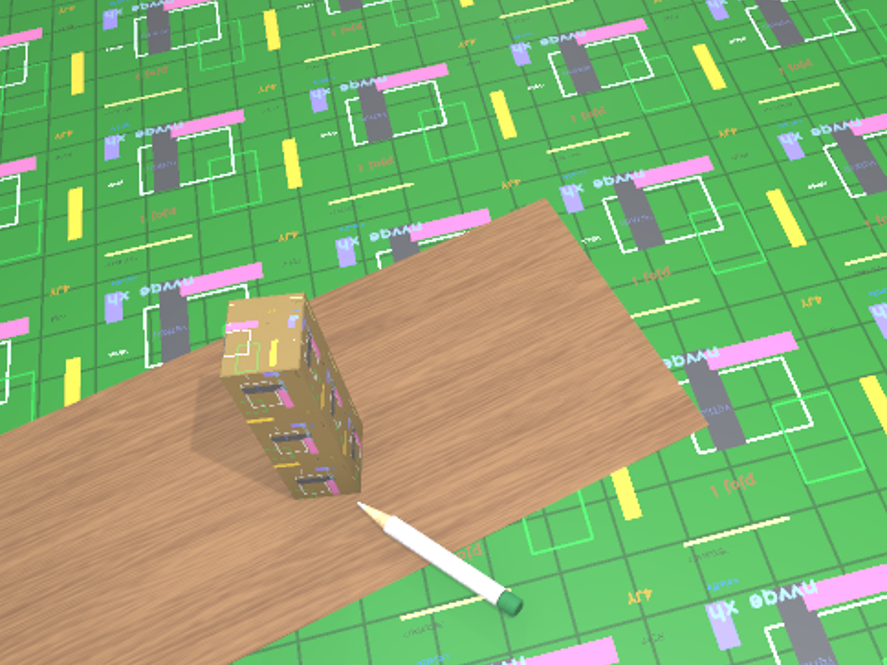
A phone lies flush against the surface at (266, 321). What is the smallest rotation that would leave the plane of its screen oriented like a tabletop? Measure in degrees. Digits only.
0
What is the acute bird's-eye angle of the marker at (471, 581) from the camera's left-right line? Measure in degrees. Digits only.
39
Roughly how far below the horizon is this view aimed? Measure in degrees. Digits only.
52
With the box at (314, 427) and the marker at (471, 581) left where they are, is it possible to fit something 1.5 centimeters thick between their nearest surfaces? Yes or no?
No.
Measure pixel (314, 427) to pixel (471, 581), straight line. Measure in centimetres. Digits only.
12.8
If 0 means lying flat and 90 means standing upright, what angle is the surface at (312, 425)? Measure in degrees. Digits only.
90
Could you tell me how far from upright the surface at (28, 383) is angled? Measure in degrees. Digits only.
90
